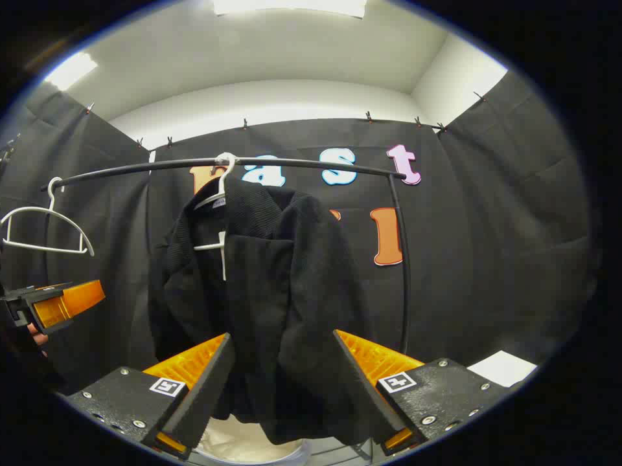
Q: Could you tell me how far apart the dark jacket seen at (263,292) and the spot at pixel (146,246) really are in meters? A rough figure will do.
A: About 1.21 metres
Q: The spot at pixel (371,233) is how far from the camera in meters? A rough figure will do.
A: About 1.04 metres
Q: Camera distance of the dark jacket seen at (263,292) in meters? A rough figure will do.
A: About 0.27 metres
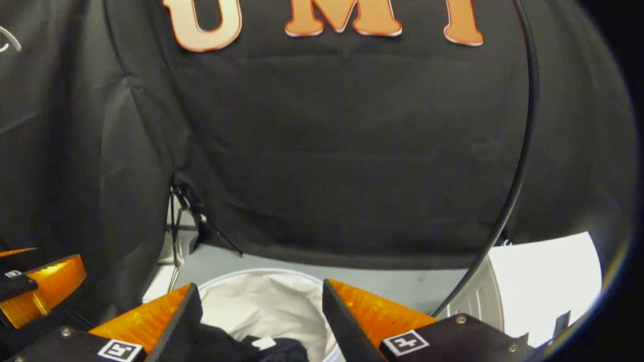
Q: Could you tell me how far apart the spot at pixel (176,85) and the hamper seen at (259,306) really are in meters? A rough figure will do.
A: About 1.00 metres
Q: The spot at pixel (467,135) is how far from the camera in meters? A rough figure will do.
A: About 0.82 metres
Q: Camera distance of the hamper seen at (259,306) in meters? A rough figure will do.
A: About 0.68 metres
